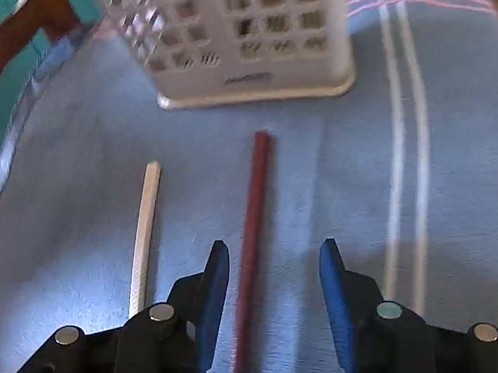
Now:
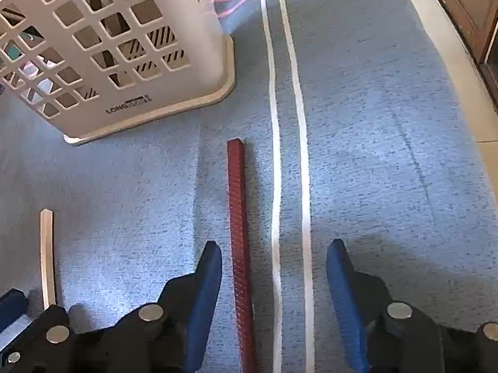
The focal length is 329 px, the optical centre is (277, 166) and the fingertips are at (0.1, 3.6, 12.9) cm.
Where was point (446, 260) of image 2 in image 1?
out of view
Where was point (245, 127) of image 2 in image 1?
[367, 123]
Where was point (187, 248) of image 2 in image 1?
[301, 229]
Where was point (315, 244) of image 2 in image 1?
[428, 241]
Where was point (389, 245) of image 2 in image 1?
[490, 251]
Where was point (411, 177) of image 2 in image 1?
out of view
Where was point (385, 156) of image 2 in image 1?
[492, 173]
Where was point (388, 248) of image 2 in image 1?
[488, 255]
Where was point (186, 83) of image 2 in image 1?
[313, 71]
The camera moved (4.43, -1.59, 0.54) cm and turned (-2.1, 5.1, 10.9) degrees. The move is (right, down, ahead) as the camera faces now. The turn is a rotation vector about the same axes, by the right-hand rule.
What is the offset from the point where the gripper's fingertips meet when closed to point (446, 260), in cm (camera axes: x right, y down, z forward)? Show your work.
Same point in image 1: out of view, so can't triangulate
Depth by eye ≈ 11.1 cm
Right of the camera ≈ 6.5 cm
Down from the camera ≈ 3.6 cm
Offset = (right, down, depth) - fingertips = (6.5, 3.6, 11.1) - (0.1, 3.6, 12.9) = (6.4, 0.0, -1.8) cm
Between the fingers? no
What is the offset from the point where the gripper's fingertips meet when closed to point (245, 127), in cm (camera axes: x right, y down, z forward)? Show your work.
Same point in image 1: (367, 123)
Lens distortion: small
With the camera's turn undone = (367, 123) rotated by (2.1, -5.1, -10.9) degrees = (326, 98)
Shift in x = 326 - 245 = 81 px
Pixels from centre = 326 - 277 = 49 px
Depth = (focal length × move right - pixels from centre × move ahead) / shift = (329 × 4.43 - 49 × 0.54) / 81 = (1457.47 - 26.46) / 81 = 1431.01 / 81 = 17.7 cm
Right of the camera = (x - centre x) × depth / focal length = (245 - 277) × 17.7 / 329 = -1.7 cm
Down from the camera = (y - centre y) × depth / focal length = (127 - 166) × 17.7 / 329 = -2.1 cm
Offset = (right, down, depth) - fingertips = (-1.7, -2.1, 17.7) - (0.1, 3.6, 12.9) = (-1.8, -5.7, 4.8) cm
Between the fingers? no
